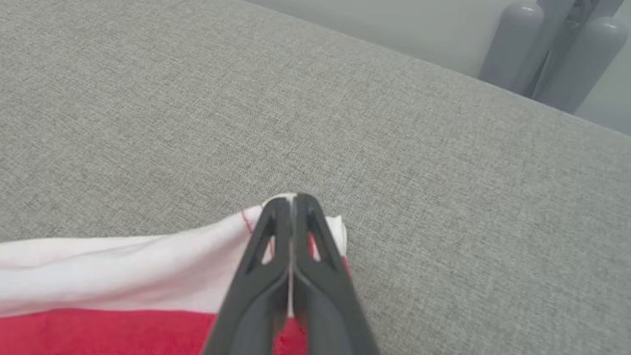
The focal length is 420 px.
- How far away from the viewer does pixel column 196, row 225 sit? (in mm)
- 183 millimetres
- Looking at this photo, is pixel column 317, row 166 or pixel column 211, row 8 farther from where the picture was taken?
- pixel column 211, row 8
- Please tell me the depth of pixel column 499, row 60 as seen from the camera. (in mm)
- 481 millimetres
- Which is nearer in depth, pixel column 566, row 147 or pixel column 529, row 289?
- pixel column 529, row 289
